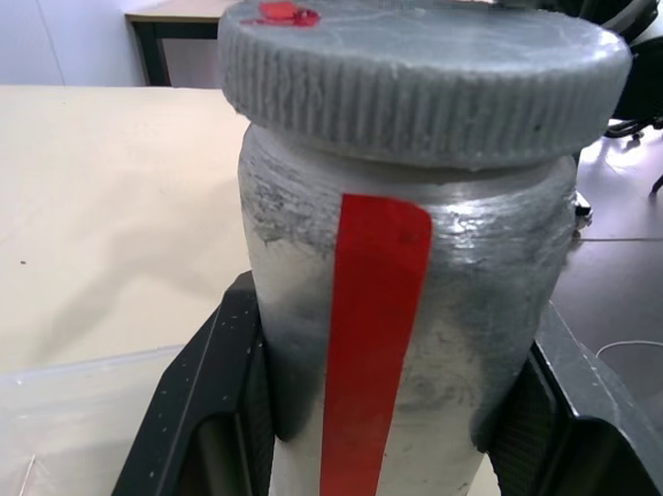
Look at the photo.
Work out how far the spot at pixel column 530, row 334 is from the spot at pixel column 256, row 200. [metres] 0.041
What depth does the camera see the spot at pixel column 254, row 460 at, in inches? 2.6
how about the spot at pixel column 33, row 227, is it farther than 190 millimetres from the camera yes
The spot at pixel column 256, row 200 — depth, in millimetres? 59
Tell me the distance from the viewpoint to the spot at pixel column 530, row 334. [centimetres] 6.1
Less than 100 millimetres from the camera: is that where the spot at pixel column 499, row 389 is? yes
